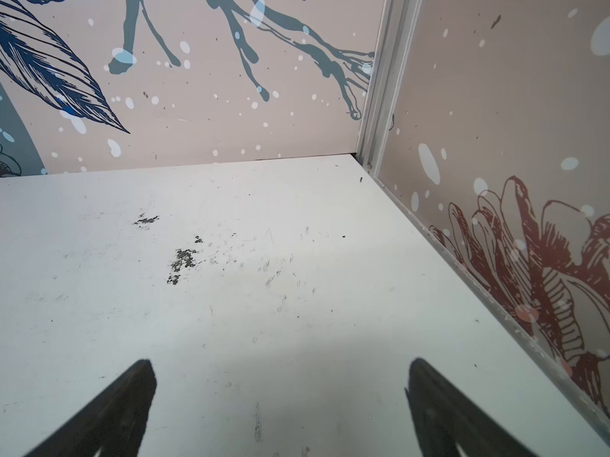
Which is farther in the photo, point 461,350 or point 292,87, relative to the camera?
point 292,87

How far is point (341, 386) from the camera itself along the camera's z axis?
19.1 cm

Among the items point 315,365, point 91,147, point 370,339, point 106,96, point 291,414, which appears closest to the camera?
point 291,414

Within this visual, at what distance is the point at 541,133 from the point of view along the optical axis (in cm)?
24.8

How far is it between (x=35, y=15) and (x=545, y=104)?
1.891 ft

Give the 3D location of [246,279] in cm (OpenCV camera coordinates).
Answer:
(-5.9, 4.8, 25.3)

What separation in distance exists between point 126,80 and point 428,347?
494 millimetres

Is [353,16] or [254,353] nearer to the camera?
[254,353]

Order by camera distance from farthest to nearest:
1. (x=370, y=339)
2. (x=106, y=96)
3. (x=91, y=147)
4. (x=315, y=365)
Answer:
(x=91, y=147) > (x=106, y=96) > (x=370, y=339) > (x=315, y=365)

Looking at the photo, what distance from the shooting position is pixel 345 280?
10.41 inches

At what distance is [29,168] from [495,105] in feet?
2.140

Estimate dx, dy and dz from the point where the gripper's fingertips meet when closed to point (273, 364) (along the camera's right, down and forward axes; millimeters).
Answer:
(-15, 48, 102)

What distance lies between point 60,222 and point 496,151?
1.655 ft

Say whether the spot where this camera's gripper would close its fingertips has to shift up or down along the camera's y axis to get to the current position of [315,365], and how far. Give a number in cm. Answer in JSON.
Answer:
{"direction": "down", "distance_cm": 4.9}

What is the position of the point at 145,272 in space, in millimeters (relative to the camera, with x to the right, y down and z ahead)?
(-162, 42, 247)

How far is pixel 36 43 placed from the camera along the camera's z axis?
307mm

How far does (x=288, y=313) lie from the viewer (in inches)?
9.06

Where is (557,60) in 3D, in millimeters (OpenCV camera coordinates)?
(204, -129, 229)

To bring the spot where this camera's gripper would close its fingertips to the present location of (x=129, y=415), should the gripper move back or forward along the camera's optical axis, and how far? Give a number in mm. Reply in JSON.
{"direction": "back", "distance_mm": 19}

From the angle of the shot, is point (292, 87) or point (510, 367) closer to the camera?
point (510, 367)

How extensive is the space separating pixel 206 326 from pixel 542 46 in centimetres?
36.3

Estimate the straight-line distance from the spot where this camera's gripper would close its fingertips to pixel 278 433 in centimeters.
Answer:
10.2

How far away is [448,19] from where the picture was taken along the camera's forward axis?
1.070ft

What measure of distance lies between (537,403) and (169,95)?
20.64 inches

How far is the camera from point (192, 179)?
0.383 metres

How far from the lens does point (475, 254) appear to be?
1.098ft

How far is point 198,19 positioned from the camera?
345mm
